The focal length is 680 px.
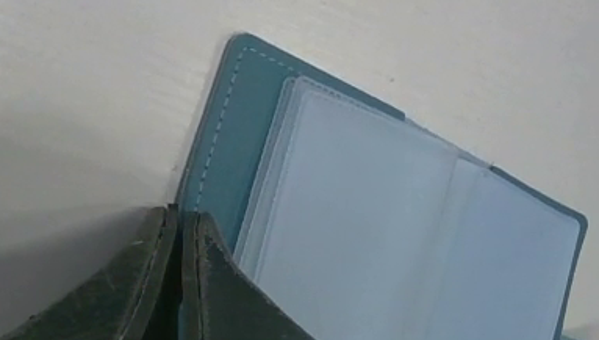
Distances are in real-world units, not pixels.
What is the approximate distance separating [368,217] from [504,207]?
59 millimetres

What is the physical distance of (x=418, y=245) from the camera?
0.665ft

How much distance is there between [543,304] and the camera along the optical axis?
0.811ft

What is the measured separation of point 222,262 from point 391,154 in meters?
0.093

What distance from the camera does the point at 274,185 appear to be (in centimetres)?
16.8

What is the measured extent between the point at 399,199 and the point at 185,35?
8.0 centimetres

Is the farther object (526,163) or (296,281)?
(526,163)

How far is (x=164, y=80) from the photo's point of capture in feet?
0.487

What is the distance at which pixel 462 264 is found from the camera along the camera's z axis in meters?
0.216

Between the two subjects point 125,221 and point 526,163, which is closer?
point 125,221

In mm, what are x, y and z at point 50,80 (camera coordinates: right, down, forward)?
(-50, -18, 132)

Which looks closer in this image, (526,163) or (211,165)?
(211,165)

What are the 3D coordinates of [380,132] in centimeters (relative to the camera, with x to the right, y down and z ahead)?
(2.1, -1.0, 19.0)

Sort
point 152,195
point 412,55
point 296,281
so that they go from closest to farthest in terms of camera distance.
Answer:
1. point 152,195
2. point 296,281
3. point 412,55

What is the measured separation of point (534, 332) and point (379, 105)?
109 mm

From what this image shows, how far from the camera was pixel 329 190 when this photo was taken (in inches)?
7.05

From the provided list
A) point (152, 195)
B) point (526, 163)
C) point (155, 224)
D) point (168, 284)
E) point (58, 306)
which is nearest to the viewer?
point (58, 306)

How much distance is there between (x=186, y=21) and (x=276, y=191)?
0.047 metres

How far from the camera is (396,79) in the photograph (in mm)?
194

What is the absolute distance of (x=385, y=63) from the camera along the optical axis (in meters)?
0.191

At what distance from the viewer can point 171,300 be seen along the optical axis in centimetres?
10.9

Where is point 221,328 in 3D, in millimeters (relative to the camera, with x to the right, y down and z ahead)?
(-10, 19, 82)

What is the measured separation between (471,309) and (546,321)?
43 mm
